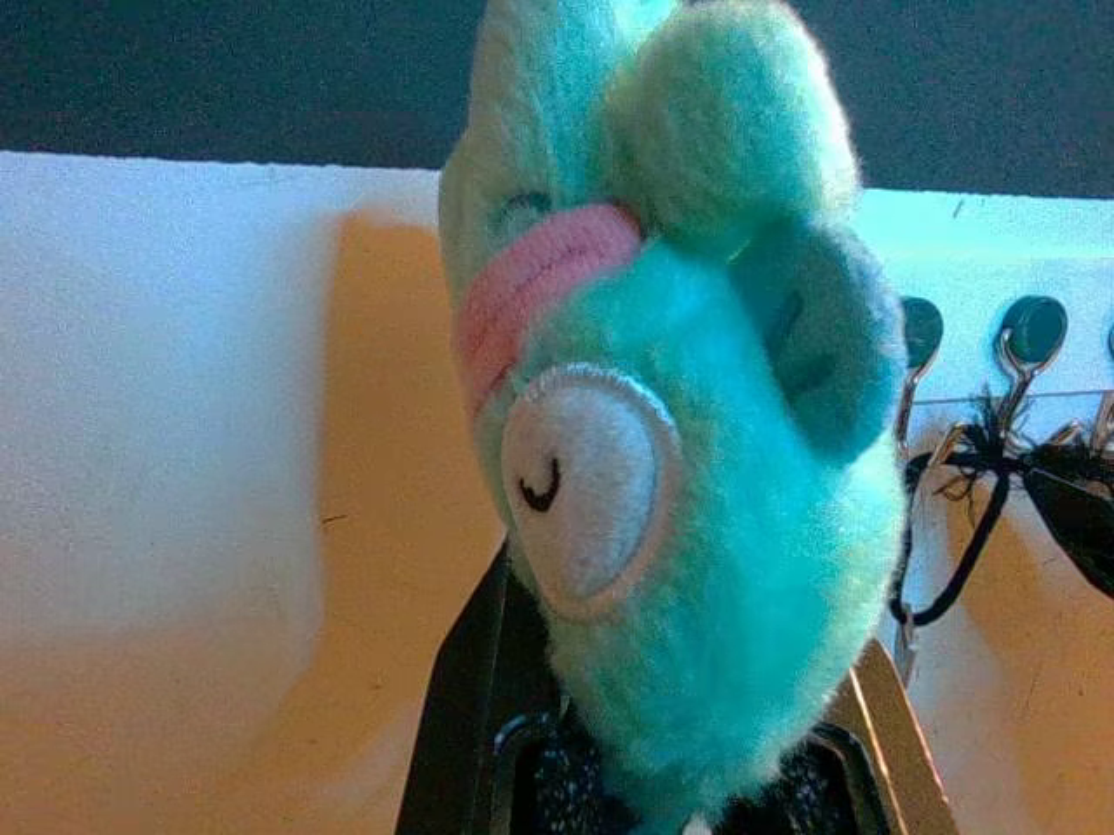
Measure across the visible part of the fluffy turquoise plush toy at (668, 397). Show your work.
True size ≈ 3.8 cm
Opposite edges: (475, 441), (903, 346)
Size in pixels = √((903 − 475)² + (441 − 346)²) = 438 px
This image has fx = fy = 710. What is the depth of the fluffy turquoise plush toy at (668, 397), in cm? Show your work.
Distance from the camera = focal length × true size ÷ size in pixels = 710 × 3.8 ÷ 438 = 6.2 cm
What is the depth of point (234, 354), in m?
0.125
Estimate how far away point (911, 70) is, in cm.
17.1
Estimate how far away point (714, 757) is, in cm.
6.1
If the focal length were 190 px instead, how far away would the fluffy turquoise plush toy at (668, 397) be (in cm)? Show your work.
Distance from the camera = focal length × true size ÷ size in pixels = 190 × 3.8 ÷ 438 = 1.6 cm
